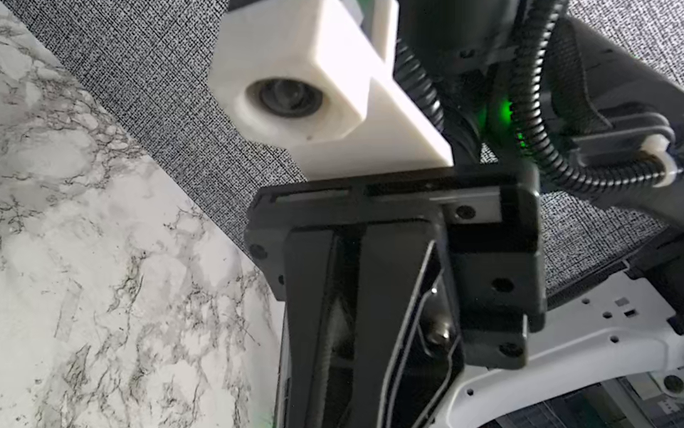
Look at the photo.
Which sits closer to the camera, the point at (x=9, y=410) or the point at (x=452, y=317), in this frame? Reply in plain English. Answer: For the point at (x=9, y=410) versus the point at (x=452, y=317), closer to the camera is the point at (x=452, y=317).
Tell me the distance between the point at (x=409, y=229) and the point at (x=452, y=317). Reply in plain English. Answer: distance from the point at (x=409, y=229) to the point at (x=452, y=317) is roughly 3.8 centimeters
Estimate the camera's range to the point at (x=409, y=229). Reply in plain English. Answer: From the look of it, the point at (x=409, y=229) is 15.5 centimeters from the camera.
Let me know the depth of the point at (x=35, y=156). Reply in plain English. Answer: The point at (x=35, y=156) appears at a camera distance of 40.7 centimeters.
Is the point at (x=80, y=285) at a shallower depth than the point at (x=524, y=213)? Yes or no? Answer: No.
Estimate the camera's range to the point at (x=258, y=176). Reply in plain English. Answer: In this image, the depth of the point at (x=258, y=176) is roughly 68.4 centimeters.
